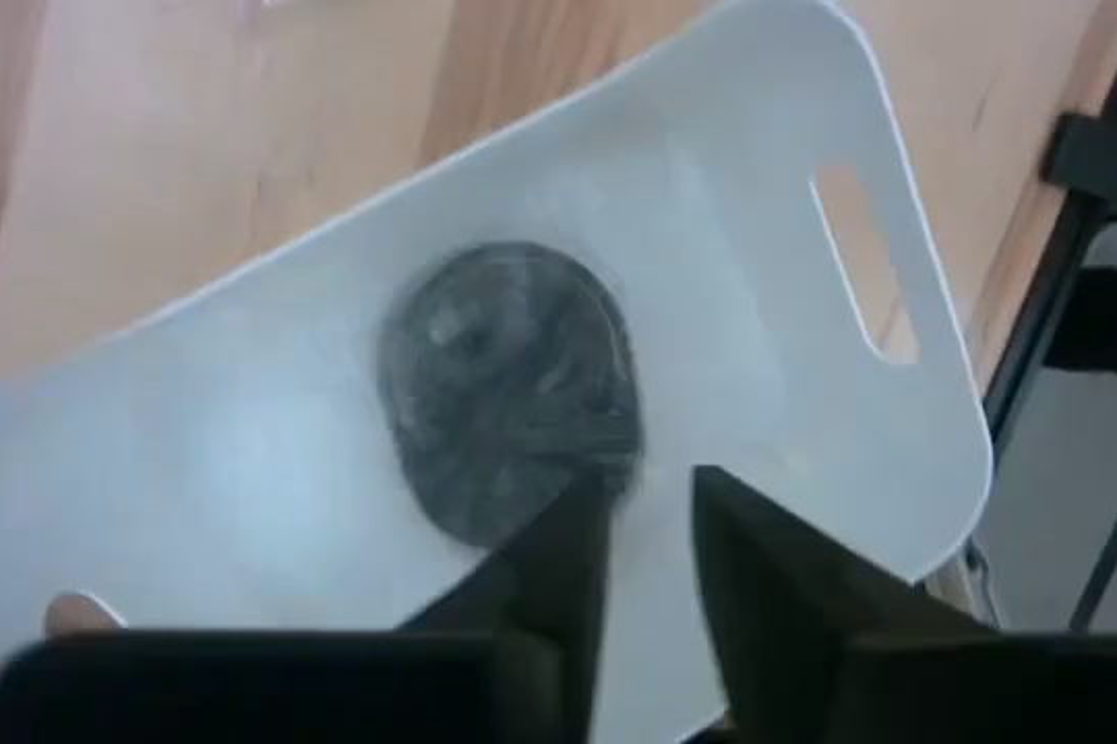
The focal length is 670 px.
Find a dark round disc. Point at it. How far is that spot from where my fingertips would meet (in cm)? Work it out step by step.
Where the fingertips would meet: at (658, 496), depth ≈ 11.0 cm
Dark round disc: at (509, 393), depth ≈ 21.4 cm
Ahead = object depth - fingertip depth = 21.4 - 11.0 = 10.4 cm
Right of the fingertips ≈ -3.8 cm
Down from the fingertips ≈ -1.4 cm
Total distance = sqrt(ahead^2 + right^2 + down^2) = sqrt(10.4^2 + (-3.8)^2 + (-1.4)^2) = 11.2 cm
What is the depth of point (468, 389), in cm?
20.9
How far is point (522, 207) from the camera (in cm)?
20.4
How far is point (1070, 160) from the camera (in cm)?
25.4
